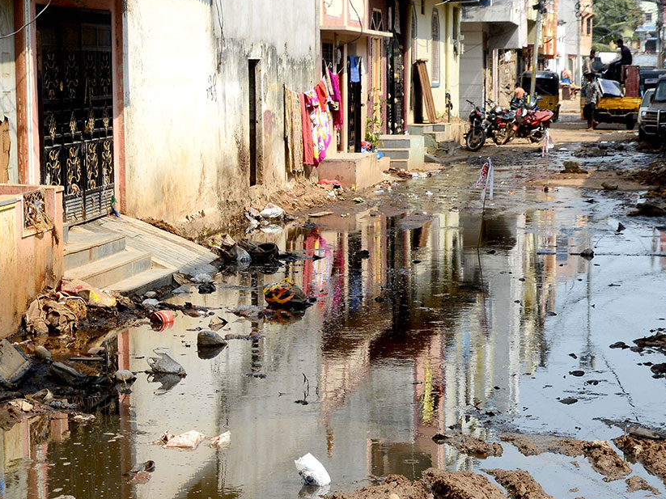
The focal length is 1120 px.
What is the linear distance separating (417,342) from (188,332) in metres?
2.12

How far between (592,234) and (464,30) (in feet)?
93.1

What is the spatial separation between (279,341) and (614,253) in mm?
6444

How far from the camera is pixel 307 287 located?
12568 mm

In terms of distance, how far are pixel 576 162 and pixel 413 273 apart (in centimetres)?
1502

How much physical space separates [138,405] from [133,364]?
1212mm

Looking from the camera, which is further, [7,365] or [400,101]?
[400,101]

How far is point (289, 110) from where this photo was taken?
822 inches

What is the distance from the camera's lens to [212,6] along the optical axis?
17.1 metres

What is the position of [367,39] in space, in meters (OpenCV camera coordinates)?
(0.88, -5.26, 28.23)

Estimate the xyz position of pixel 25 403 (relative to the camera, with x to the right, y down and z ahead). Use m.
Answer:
(-2.11, 1.06, 7.78)

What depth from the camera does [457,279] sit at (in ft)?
42.5

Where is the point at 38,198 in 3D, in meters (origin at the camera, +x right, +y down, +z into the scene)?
(-2.71, -0.47, 10.50)

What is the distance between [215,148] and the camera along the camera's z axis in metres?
17.3

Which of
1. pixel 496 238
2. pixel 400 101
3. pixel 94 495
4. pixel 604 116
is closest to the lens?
pixel 94 495

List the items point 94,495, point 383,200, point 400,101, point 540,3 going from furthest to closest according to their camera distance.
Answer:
point 540,3
point 400,101
point 383,200
point 94,495

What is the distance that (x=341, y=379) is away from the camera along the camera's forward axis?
8627 mm

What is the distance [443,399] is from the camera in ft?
26.6

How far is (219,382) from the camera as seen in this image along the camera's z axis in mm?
8569

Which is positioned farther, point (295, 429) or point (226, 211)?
point (226, 211)

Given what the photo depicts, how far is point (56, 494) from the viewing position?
244 inches

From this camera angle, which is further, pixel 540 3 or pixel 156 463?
pixel 540 3

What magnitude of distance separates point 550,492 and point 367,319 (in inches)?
186
